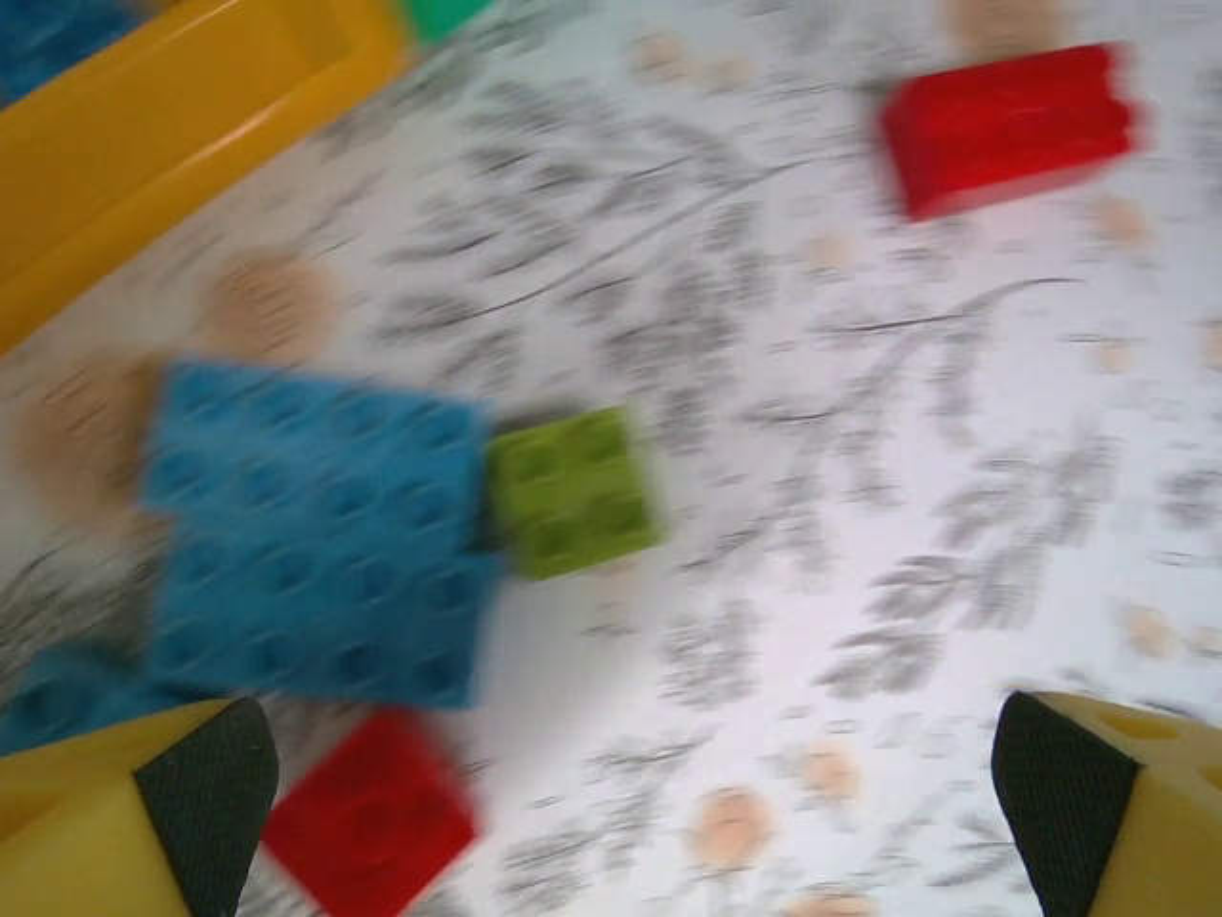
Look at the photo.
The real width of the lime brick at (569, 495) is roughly 3.2 cm.
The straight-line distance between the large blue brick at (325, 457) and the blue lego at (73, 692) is 6.2 cm.
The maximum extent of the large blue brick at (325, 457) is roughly 6.5 cm.
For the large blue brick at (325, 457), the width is 3.1 cm.
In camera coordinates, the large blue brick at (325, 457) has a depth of 15.0 cm.
